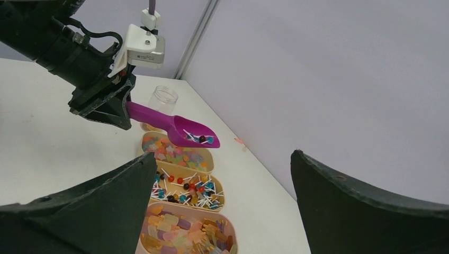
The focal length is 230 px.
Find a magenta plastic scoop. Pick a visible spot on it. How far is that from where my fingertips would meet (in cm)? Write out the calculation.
Where the fingertips would meet: at (222, 156), depth ≈ 14.9 cm
Magenta plastic scoop: at (173, 124), depth ≈ 40.9 cm
Forward = object depth − fingertip depth = 40.9 − 14.9 = 26.0 cm
Right of the fingertips ≈ -9.0 cm
Down from the fingertips ≈ -2.7 cm
Distance = √(forward² + right² + down²) = √(26.0² + (-9.0)² + (-2.7)²) = 27.6 cm
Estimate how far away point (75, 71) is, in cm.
27.7
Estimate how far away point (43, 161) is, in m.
0.412
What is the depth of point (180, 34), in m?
0.927
